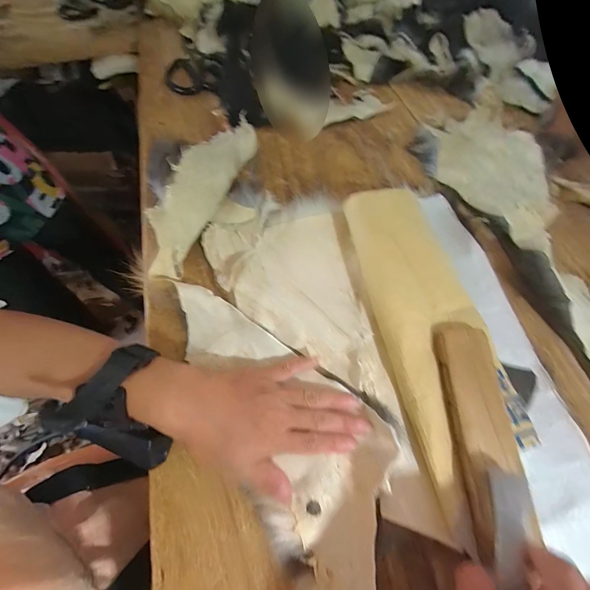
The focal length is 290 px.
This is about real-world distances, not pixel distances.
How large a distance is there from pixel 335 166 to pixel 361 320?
0.241 meters

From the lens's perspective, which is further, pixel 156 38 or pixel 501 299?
pixel 156 38

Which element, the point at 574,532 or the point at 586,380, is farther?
the point at 586,380

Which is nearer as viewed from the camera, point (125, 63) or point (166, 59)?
point (166, 59)

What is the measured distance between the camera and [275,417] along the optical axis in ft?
0.774

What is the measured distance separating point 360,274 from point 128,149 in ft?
4.454

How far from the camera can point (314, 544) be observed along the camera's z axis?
22.6 cm

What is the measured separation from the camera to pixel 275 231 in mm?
351

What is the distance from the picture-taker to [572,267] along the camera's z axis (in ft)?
1.178

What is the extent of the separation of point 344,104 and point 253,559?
1.836 feet

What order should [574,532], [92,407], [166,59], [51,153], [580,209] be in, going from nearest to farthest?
1. [92,407]
2. [574,532]
3. [580,209]
4. [166,59]
5. [51,153]

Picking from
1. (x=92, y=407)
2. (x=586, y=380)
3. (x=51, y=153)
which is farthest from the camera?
(x=51, y=153)

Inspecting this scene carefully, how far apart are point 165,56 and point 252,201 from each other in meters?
0.411

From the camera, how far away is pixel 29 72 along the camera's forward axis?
1.038 metres

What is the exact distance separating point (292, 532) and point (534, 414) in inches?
9.23

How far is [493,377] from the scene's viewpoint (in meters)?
0.262

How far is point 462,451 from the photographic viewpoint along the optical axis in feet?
0.798

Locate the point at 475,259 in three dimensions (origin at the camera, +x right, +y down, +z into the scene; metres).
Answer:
(0.206, -0.040, 0.334)

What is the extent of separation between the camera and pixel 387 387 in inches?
10.91

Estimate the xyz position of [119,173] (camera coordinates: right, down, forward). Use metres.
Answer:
(-0.773, -0.534, 1.289)

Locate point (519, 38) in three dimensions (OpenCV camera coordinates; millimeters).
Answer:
(376, -429, 490)

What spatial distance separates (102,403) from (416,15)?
71.9 centimetres

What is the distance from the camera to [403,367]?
0.864 feet
